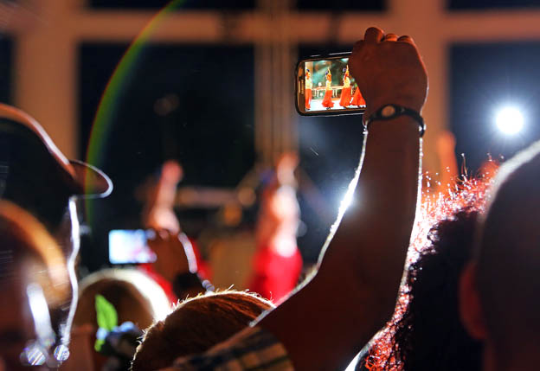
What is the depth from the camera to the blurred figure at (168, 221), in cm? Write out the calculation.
Opposite edges: (163, 163), (196, 295)
Actual size parallel to the image plane ≈ 20.9 cm
Size in pixels = √((196 - 163)² + (295 - 163)²) = 136 px
Focal length ≈ 1540 px
Distance = focal length × actual size / size in pixels = 1540 × 20.9 / 136 = 236.7 cm
